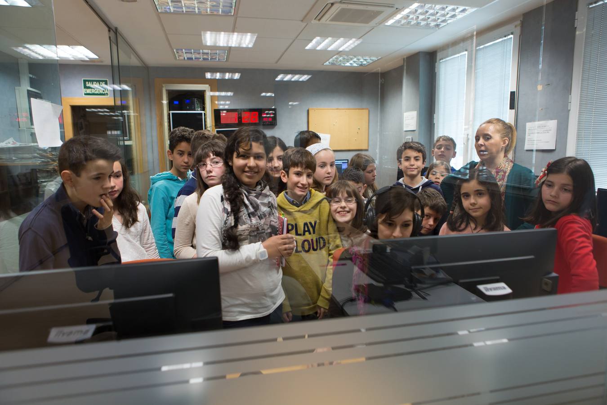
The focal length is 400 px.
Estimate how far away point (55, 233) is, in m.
1.078
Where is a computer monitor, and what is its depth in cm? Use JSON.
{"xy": [473, 259], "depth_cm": 111.2}
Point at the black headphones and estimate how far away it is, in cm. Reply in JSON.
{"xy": [372, 215], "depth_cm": 139.3}
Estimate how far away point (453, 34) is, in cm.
207.0
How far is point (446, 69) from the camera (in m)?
2.016
